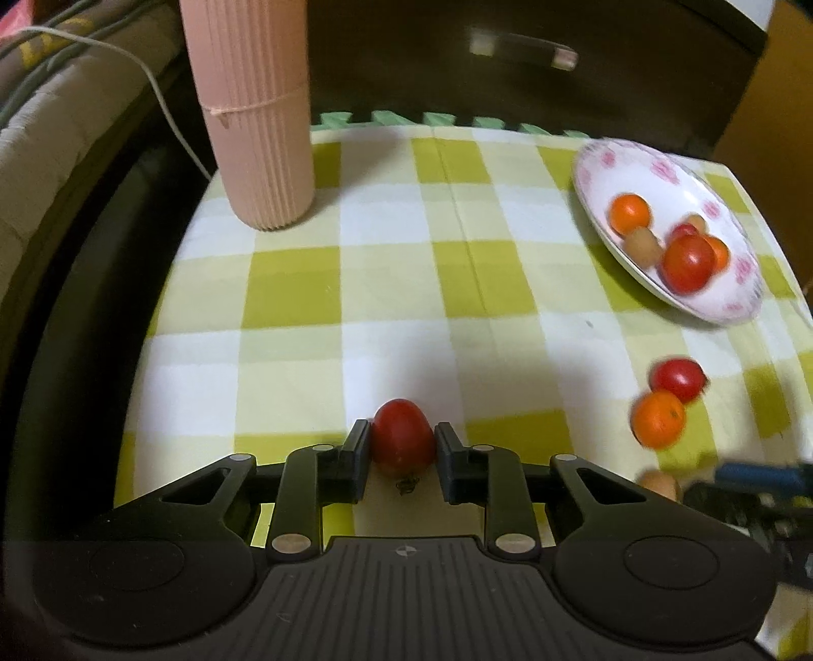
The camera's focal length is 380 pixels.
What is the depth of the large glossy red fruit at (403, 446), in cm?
14.9
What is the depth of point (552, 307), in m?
0.211
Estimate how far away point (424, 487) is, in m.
0.160
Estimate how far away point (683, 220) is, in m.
0.230
